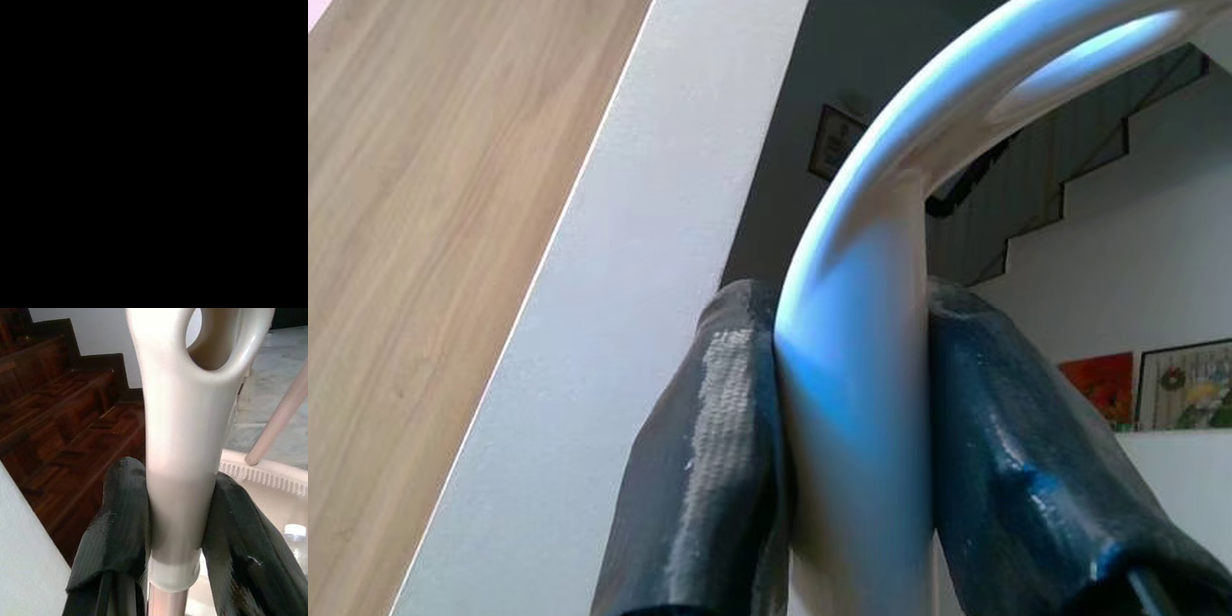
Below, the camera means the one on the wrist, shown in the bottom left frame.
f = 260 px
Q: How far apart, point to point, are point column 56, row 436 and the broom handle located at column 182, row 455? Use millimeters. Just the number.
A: 982
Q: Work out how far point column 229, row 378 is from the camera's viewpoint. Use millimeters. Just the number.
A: 60
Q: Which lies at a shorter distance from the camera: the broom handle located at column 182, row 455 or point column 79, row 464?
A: broom handle located at column 182, row 455
